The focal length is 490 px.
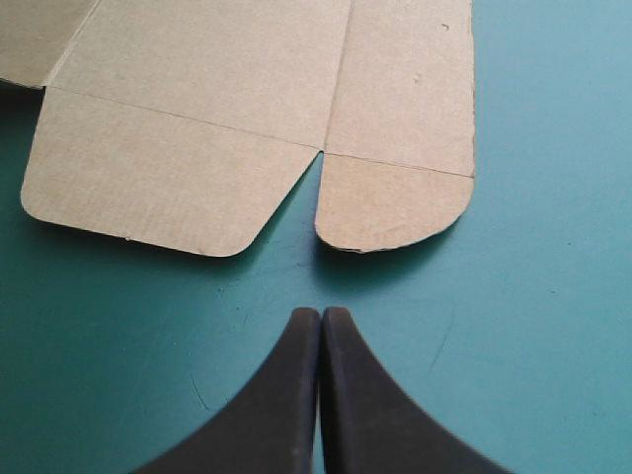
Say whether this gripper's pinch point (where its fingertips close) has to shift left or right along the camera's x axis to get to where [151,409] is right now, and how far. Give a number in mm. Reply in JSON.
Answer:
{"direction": "left", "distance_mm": 77}

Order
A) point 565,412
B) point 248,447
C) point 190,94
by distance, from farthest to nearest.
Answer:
point 190,94 > point 565,412 > point 248,447

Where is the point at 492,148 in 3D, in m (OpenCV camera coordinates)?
(0.118, -0.044, 0.327)

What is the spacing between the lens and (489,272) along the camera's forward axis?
27.7cm

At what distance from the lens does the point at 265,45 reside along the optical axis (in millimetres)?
368

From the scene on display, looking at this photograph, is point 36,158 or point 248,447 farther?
point 36,158

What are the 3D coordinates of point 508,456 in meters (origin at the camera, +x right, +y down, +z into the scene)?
(0.089, 0.111, 0.226)

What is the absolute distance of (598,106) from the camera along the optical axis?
0.354m

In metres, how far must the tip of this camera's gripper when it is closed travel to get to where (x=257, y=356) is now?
0.131

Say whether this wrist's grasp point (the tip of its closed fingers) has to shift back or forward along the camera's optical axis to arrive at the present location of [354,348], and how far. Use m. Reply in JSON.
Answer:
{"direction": "back", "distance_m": 0.026}

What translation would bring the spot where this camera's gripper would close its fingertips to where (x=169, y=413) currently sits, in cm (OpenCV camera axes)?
(-6.9, 6.0, 10.6)

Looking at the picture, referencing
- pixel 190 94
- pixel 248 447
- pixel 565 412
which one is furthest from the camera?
pixel 190 94

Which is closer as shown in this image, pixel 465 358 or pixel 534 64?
pixel 465 358

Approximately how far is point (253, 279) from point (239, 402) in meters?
0.191

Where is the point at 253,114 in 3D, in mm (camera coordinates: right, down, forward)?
(-42, -68, 330)

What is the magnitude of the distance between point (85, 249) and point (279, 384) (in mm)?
224

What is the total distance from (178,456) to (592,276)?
27.9 cm

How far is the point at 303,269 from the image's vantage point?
27.1 centimetres

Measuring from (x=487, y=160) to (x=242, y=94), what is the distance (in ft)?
0.561

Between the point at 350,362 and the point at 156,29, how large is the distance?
34.9cm

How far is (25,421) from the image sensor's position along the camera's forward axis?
22.4 cm

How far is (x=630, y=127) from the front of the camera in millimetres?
341

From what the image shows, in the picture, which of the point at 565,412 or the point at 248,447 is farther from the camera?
the point at 565,412

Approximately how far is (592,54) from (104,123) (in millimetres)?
366

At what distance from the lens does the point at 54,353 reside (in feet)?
0.789

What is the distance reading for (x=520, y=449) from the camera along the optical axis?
0.748ft

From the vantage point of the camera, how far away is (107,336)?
0.808ft
